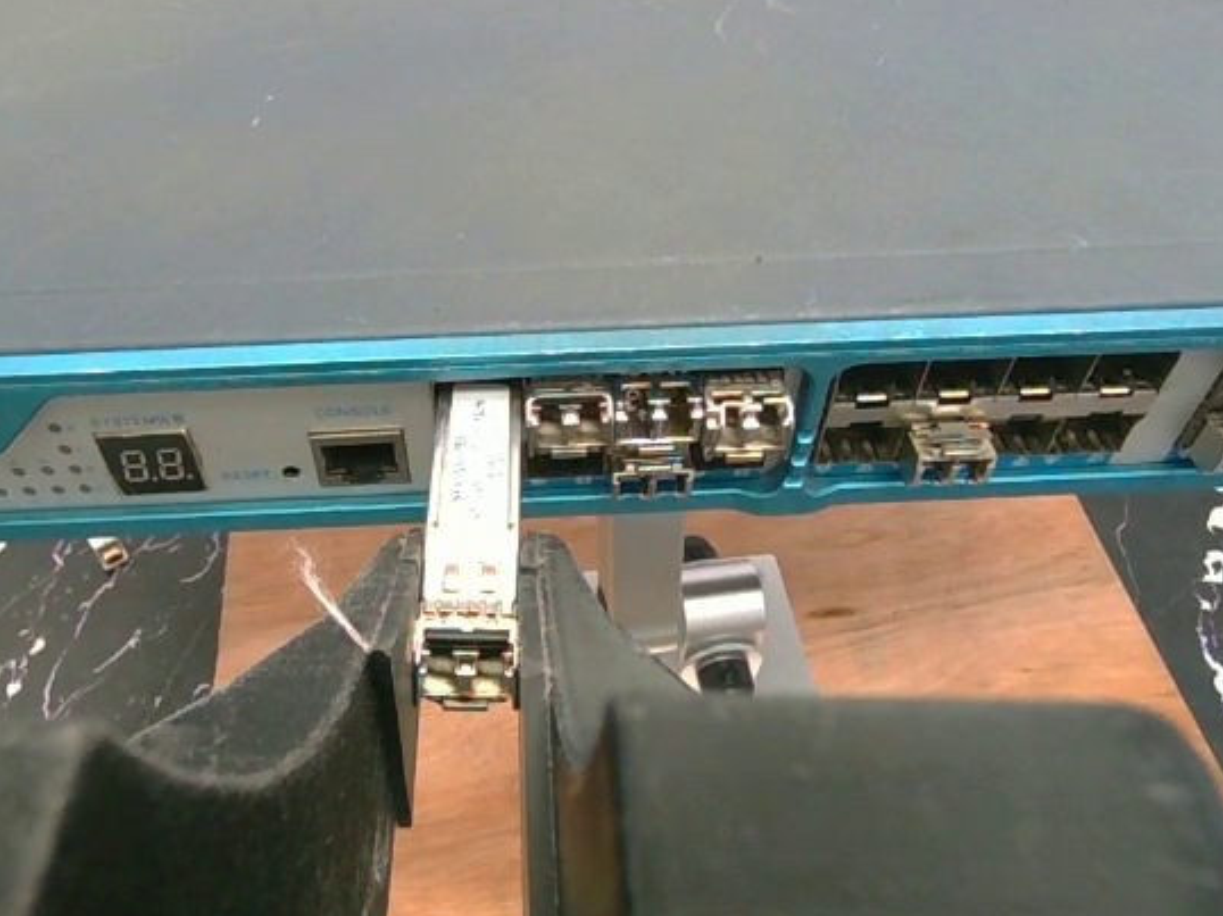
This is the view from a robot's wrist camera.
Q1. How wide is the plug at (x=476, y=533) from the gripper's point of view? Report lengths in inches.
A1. 0.5in.

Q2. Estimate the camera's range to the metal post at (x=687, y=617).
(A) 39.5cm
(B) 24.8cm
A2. (A)

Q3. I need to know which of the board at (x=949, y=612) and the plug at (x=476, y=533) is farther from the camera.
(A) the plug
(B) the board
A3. (B)

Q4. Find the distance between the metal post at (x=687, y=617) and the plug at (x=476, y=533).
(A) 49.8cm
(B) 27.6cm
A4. (B)

